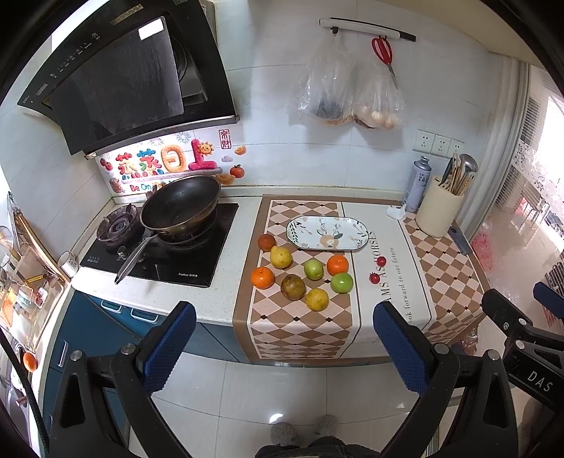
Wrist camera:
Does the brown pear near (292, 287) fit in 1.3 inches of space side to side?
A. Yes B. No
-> B.
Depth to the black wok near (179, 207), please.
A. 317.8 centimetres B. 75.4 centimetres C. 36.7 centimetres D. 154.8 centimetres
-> B.
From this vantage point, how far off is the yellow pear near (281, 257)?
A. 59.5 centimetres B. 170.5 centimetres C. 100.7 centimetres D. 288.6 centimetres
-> A.
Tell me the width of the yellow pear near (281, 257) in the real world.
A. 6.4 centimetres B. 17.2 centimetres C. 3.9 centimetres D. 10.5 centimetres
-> A.
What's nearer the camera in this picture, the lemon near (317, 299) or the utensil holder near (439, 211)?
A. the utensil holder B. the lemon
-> B.
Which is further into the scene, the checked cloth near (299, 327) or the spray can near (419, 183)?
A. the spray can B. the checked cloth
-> A.
